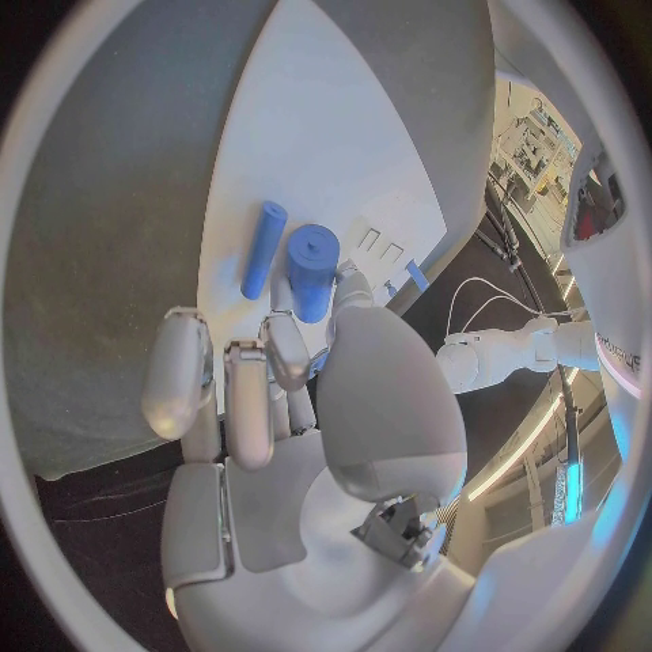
**What's the real length of the blue rod near (264, 247), longest dimension? Answer in a sentence.**
Judging from the image, the blue rod near (264, 247) is about 5.0 cm long.

**what depth is the blue rod near (264, 247) at
Answer in a sentence.**
By my estimate, the blue rod near (264, 247) is 9.0 cm from the camera.

